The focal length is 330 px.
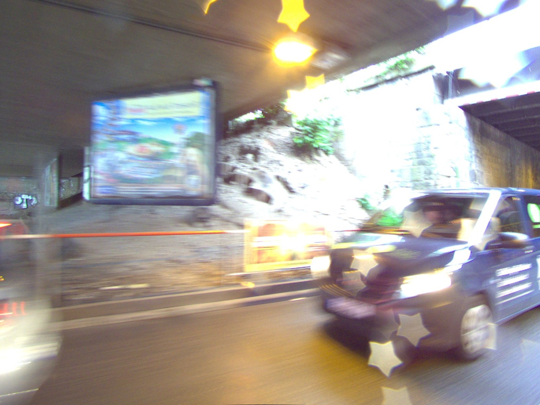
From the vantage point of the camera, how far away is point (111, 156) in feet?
29.3

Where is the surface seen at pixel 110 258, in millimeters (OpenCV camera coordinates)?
(-3022, 1023, 6249)

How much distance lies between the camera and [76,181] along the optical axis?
3900cm

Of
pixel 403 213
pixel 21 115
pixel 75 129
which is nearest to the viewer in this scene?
pixel 403 213

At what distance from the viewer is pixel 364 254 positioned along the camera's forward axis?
3.74m

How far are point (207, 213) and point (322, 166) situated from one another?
548 cm

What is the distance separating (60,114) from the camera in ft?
38.4

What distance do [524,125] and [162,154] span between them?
1355 cm

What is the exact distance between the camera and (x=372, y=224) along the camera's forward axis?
5.04 meters

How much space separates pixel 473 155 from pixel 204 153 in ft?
29.5

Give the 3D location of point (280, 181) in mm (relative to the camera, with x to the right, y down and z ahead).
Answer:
(320, -657, 10583)

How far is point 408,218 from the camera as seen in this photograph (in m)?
5.61

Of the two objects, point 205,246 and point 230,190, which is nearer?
point 205,246

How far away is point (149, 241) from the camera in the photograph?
7161mm

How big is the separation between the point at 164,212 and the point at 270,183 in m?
3.28

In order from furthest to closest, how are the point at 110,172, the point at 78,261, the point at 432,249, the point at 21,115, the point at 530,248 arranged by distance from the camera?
the point at 21,115 > the point at 110,172 > the point at 78,261 > the point at 530,248 > the point at 432,249

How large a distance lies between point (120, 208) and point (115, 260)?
4.35 meters

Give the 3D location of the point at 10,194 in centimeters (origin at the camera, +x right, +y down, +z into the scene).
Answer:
(-2910, -85, 3687)

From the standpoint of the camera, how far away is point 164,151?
27.6ft

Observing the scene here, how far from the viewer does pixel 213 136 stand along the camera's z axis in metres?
7.86

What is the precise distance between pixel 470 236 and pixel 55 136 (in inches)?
698

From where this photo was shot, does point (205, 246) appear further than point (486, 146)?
No

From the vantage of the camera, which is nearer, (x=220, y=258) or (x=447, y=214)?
(x=447, y=214)
